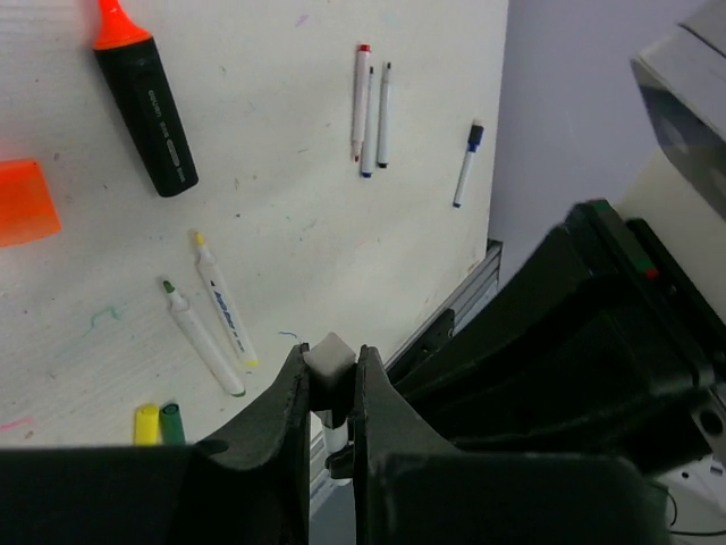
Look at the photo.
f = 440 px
Compute the depth of pixel <195, 152> in camera coordinates. In cm, please.
24.8 centimeters

How far into the scene is pixel <695, 114>, counting from the camera (cm)?
8.2 centimeters

What's the front-to-back distance from pixel <610, 376> to pixel <463, 291>, relative to the camera (cm)?
56.1 centimeters

